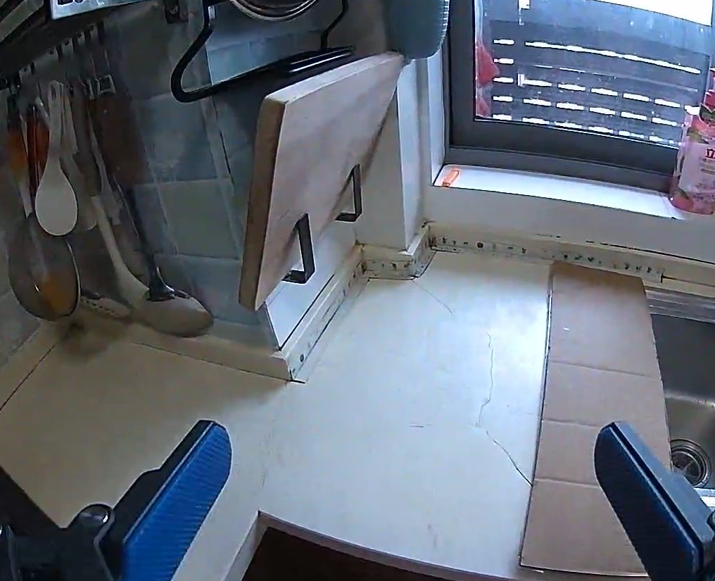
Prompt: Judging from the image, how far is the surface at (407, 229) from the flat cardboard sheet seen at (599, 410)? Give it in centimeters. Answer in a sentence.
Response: Going straight from the surface at (407, 229) to the flat cardboard sheet seen at (599, 410) covers 40.3 centimetres.

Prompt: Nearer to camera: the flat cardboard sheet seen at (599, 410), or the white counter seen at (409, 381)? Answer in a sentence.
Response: Of the flat cardboard sheet seen at (599, 410) and the white counter seen at (409, 381), the one in front from the camera's view is the flat cardboard sheet.

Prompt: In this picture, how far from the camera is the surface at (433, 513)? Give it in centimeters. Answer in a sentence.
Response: From where the picture was taken, the surface at (433, 513) is about 38.6 centimetres away.

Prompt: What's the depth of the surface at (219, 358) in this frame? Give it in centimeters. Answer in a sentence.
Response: The estimated depth of the surface at (219, 358) from the camera is 58.9 centimetres.

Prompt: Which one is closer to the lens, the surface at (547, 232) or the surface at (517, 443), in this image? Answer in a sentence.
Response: Looking at the surface at (547, 232) and the surface at (517, 443), the camera sits closer to the surface at (517, 443).

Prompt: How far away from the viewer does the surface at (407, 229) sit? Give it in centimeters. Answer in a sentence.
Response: Seen from the camera, the surface at (407, 229) lies at a depth of 69.1 centimetres.

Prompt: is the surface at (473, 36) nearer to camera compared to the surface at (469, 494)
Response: no

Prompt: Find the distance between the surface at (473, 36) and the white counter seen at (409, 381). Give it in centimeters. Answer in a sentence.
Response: The real-world distance between the surface at (473, 36) and the white counter seen at (409, 381) is approximately 62.2 centimetres.

